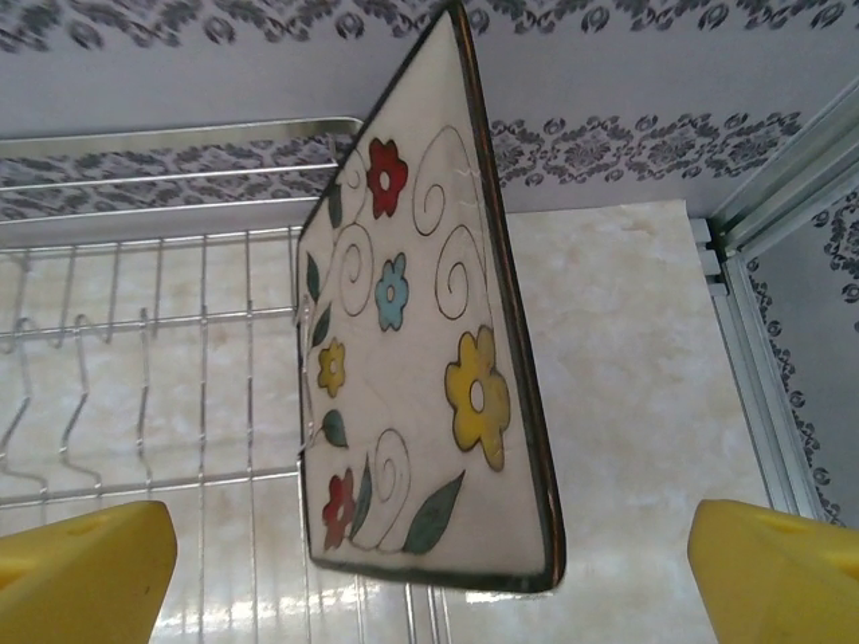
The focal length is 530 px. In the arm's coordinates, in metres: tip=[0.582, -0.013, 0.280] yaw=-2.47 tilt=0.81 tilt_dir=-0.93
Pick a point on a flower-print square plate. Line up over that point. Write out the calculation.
Flower-print square plate: at (427, 475)
Where the gripper would land: (421, 526)
Offset right in the picture ≈ 0.004 m
Offset up in the picture ≈ 0.019 m
Picture right, in the arm's axes = (cos(yaw), sin(yaw)) = (cos(-2.47), sin(-2.47)) = (-0.783, -0.622)
Picture up, in the arm's axes = (-sin(yaw), cos(yaw)) = (0.622, -0.783)
Move = offset right · picture right + offset up · picture up = 0.004 · (-0.783, -0.622) + 0.019 · (0.622, -0.783) = (0.009, -0.017) m
Goal = tip + move = (0.582, -0.013) + (0.009, -0.017) = (0.591, -0.030) m
Distance to move = √(0.009² + (-0.017)²) = 0.019 m
Lined up to begin with (within 0.02 m)? 0.019 < 0.02, so yes
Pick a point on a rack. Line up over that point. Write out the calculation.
Rack: at (150, 369)
Where the gripper would land: (421, 526)
Offset right in the picture ≈ -0.185 m
Offset up in the picture ≈ 0.102 m
Picture right, in the arm's axes = (cos(yaw), sin(yaw)) = (cos(-2.47), sin(-2.47)) = (-0.783, -0.622)
Picture up, in the arm's axes = (-sin(yaw), cos(yaw)) = (0.622, -0.783)
Move = offset right · picture right + offset up · picture up = -0.185 · (-0.783, -0.622) + 0.102 · (0.622, -0.783) = (0.208, 0.035) m
Goal = tip + move = (0.582, -0.013) + (0.208, 0.035) = (0.790, 0.022) m
Distance to move = √(0.208² + 0.035²) = 0.211 m
Lined up to begin with (within 0.02 m)? 0.211 ≥ 0.02, so no
